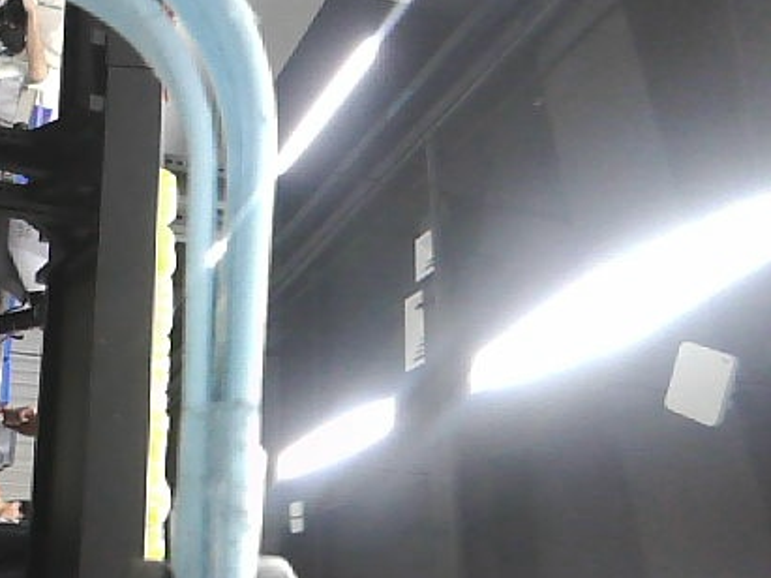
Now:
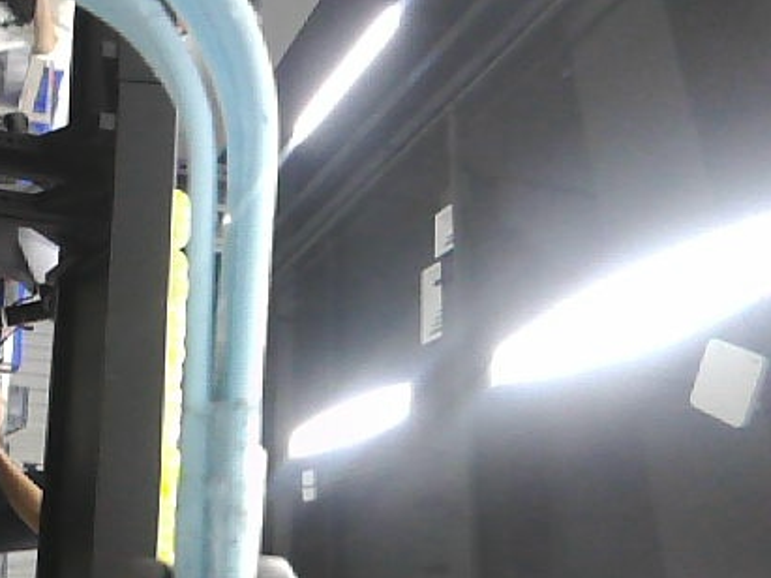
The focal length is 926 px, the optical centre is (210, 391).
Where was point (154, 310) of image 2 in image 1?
[142, 280]
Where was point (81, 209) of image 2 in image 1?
[70, 199]
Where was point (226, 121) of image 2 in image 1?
moved
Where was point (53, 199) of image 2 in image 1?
[43, 190]
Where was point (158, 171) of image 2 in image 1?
[144, 150]
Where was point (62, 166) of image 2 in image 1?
[52, 157]
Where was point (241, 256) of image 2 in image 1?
moved
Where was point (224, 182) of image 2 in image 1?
moved
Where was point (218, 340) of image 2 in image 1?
moved
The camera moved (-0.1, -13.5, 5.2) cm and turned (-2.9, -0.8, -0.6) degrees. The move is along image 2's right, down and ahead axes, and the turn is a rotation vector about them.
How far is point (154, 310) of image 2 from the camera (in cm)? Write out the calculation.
Match in image 1: (142, 280)
Lens distortion: small
Corrected for the turn = (142, 280) rotated by (2.9, 0.8, 0.6) degrees = (156, 232)
Shift in y = 232 - 310 = -78 px
Pixels from centre = 232 - 391 = -159 px
Depth = (focal length * move down - pixels from centre * move ahead) / shift = (926 * (-13.5) - (-159) * 5.2) / (-78) = (-12501 - (-826.8)) / (-78) = -11674.2 / (-78) = 149.7 cm
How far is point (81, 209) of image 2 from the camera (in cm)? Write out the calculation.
Match in image 1: (70, 199)
Lens distortion: small
Corrected for the turn = (70, 199) rotated by (2.9, 0.8, 0.6) degrees = (84, 149)
Shift in y = 149 - 209 = -60 px
Pixels from centre = 149 - 391 = -242 px
Depth = (focal length * move down - pixels from centre * move ahead) / shift = (926 * (-13.5) - (-242) * 5.2) / (-60) = (-12501 - (-1258.4)) / (-60) = -11242.6 / (-60) = 187.4 cm
